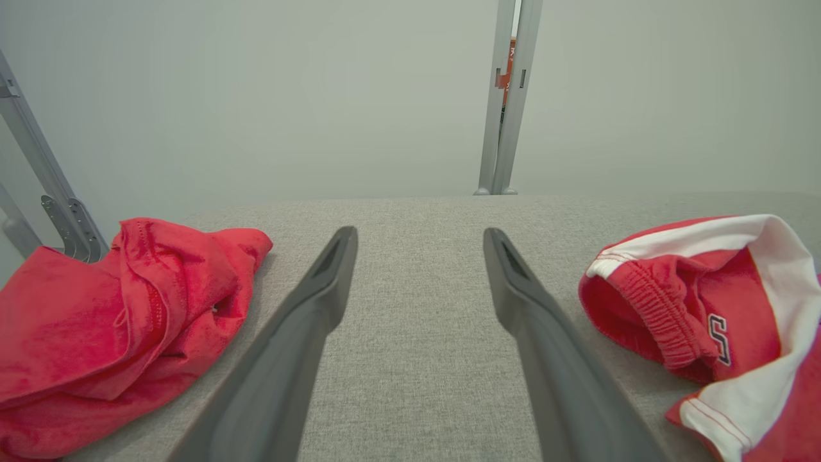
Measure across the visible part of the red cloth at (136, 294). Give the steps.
True span ≈ 12.0 cm
Edges: (136, 219), (136, 417)
Apparent span = 417 − 219 = 198 px
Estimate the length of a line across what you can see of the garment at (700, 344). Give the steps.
True span ≈ 12.1 cm
Edges: (700, 219), (700, 436)
Apparent span = 436 − 219 = 217 px
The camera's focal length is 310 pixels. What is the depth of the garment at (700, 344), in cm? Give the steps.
Distance = focal length × true span / apparent span = 310 × 12.1 / 217 = 17.3 cm
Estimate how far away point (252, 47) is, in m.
0.58
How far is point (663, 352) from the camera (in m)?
0.17
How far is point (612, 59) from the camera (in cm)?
60.8
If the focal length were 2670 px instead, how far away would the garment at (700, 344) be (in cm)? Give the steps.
Distance = focal length × true span / apparent span = 2670 × 12.1 / 217 = 148.9 cm
